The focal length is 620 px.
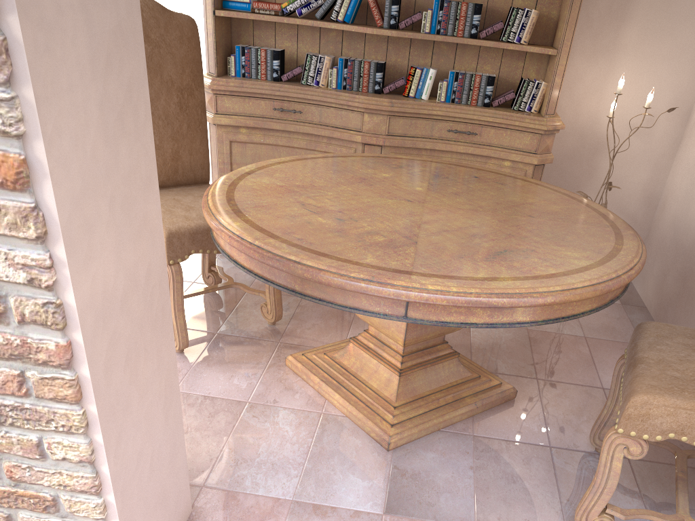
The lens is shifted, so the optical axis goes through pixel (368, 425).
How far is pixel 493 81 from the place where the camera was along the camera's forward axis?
3.13 meters

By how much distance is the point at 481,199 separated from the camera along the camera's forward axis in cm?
227

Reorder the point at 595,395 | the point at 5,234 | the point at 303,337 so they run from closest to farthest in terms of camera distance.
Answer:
the point at 5,234
the point at 595,395
the point at 303,337

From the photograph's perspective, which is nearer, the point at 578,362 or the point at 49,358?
the point at 49,358

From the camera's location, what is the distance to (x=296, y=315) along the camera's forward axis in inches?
119

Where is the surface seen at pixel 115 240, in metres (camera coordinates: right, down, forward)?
(-0.48, -0.35, 1.17)

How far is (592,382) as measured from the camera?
2.74 metres

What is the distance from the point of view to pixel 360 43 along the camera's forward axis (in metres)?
3.25

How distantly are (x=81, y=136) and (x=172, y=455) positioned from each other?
84cm

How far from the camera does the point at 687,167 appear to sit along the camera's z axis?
322cm

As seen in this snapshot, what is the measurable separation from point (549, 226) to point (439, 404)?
737 mm

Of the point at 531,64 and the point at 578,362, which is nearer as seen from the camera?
the point at 578,362

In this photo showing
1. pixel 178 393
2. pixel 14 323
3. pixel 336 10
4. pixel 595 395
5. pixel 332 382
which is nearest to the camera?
pixel 14 323

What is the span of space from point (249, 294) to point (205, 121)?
814mm

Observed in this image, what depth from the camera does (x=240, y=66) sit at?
10.6 ft

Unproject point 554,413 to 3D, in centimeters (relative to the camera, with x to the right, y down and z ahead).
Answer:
(76, -5, 250)

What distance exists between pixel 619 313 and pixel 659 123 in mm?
1033

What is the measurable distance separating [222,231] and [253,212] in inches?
6.5

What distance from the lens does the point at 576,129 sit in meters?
3.39

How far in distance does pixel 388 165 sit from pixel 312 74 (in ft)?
3.44

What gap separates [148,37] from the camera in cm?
240

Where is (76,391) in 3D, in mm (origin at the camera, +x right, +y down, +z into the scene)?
(-549, -62, 1157)

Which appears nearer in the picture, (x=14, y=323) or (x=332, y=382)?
(x=14, y=323)
